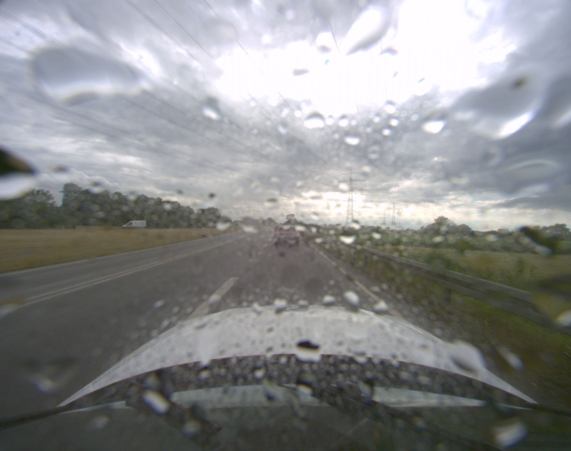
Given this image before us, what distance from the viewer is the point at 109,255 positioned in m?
11.8

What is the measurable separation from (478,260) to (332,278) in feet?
82.5

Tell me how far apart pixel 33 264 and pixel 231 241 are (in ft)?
41.7

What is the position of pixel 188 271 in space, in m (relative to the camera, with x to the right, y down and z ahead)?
(-3.49, 1.61, 7.40)

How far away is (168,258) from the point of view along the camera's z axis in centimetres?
1059

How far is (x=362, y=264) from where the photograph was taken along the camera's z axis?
25.7ft

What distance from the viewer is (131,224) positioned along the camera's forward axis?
57706mm

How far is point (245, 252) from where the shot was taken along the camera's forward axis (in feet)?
39.3

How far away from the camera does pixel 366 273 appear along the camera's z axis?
6.87 meters

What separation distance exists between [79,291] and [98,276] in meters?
1.84

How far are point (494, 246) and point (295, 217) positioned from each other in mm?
58748

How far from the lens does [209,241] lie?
2115 cm

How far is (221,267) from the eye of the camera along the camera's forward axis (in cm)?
808

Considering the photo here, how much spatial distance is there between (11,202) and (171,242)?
280ft

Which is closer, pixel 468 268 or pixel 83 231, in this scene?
pixel 468 268

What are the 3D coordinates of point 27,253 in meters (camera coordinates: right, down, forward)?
(-16.08, 1.75, 13.13)

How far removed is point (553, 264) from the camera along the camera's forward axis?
2321 centimetres

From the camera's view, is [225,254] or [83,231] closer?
[225,254]

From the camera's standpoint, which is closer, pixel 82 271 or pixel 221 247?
pixel 82 271

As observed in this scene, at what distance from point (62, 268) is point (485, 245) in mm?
68086

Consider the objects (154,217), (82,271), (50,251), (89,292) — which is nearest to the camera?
(89,292)

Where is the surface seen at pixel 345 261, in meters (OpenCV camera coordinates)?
(2.34, 1.56, 8.98)

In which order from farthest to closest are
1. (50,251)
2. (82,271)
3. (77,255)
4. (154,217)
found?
1. (154,217)
2. (50,251)
3. (77,255)
4. (82,271)
